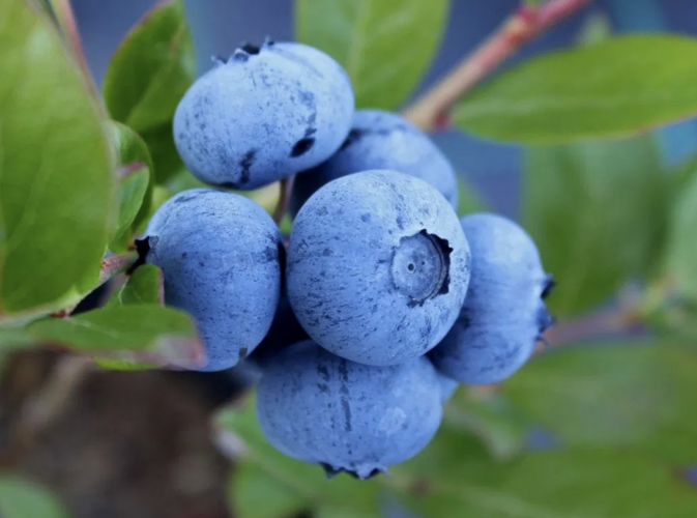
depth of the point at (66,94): 0.077 m
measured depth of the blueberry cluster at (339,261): 0.085 m
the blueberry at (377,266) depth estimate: 0.085 m
